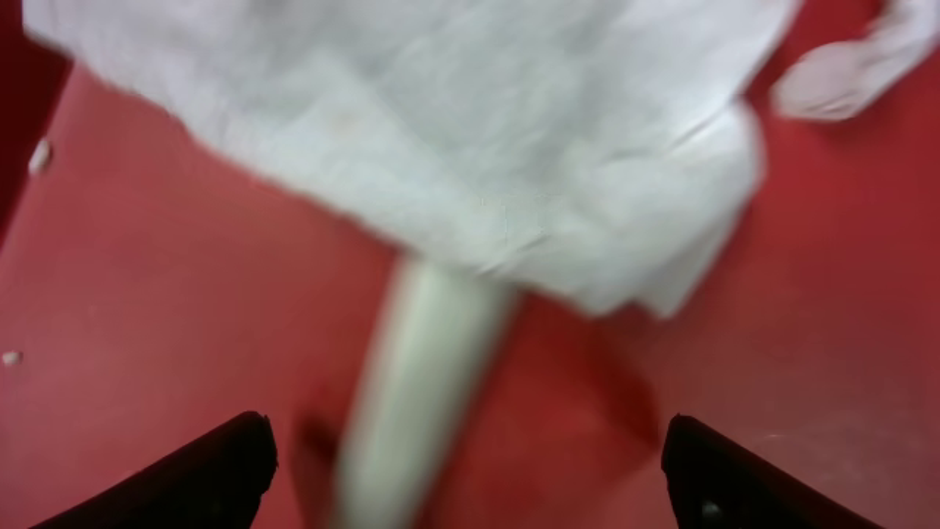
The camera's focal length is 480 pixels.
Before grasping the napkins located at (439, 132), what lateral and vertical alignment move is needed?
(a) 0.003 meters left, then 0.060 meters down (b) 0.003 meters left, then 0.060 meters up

(b)

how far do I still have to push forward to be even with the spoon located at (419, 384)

0.009 meters

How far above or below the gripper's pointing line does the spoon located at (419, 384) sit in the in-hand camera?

0.006 meters up

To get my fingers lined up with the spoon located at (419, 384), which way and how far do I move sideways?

0.010 meters left

